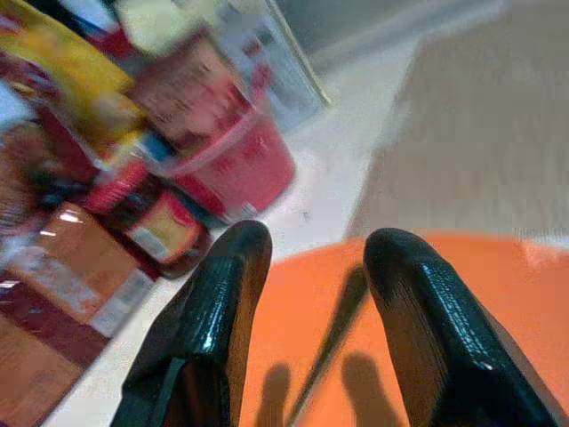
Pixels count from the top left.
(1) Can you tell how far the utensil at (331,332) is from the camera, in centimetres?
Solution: About 18.8 cm.
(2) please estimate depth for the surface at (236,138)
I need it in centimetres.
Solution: About 30.2 cm from the camera.
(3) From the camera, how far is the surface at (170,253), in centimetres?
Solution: Looks like 32.1 cm.
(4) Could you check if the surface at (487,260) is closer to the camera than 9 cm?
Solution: No.
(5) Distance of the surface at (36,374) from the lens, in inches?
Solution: Its depth is about 11.0 in.
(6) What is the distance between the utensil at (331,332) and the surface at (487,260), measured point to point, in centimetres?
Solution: Just about 8.4 cm.
